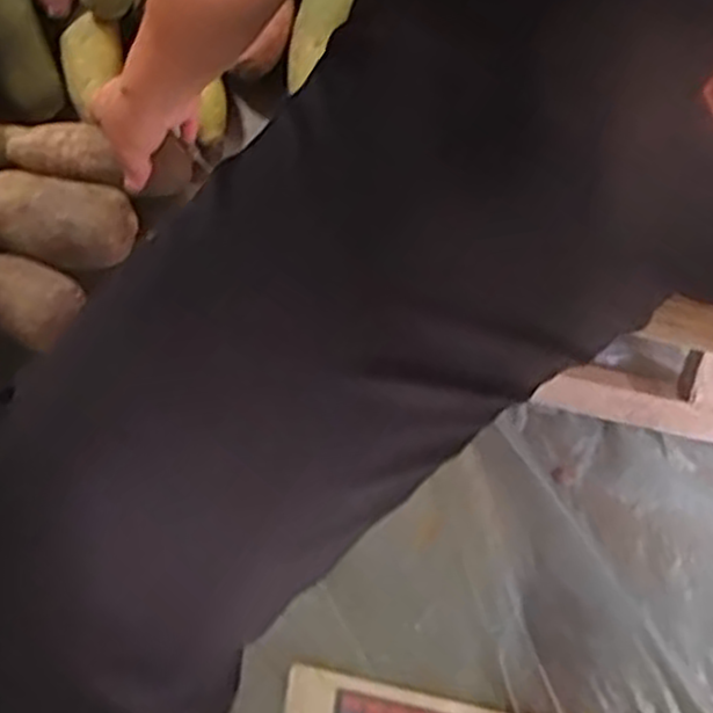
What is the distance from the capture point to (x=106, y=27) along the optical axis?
2.313 ft

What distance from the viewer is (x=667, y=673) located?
64.0 cm

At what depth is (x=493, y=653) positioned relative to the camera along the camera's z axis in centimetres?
62.5

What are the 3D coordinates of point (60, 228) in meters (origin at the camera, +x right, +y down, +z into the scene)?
(-0.225, -0.098, 0.631)

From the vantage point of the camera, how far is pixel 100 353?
26.9 cm

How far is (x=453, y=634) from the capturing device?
2.049 feet

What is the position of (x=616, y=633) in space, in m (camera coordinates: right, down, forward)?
(0.165, 0.170, 0.641)

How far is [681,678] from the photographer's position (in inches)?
24.95

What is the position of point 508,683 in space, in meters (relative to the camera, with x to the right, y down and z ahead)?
(0.091, 0.196, 0.619)

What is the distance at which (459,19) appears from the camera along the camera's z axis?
1.065 feet

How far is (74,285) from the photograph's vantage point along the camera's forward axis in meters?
0.626

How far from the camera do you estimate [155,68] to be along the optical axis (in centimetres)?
49.3
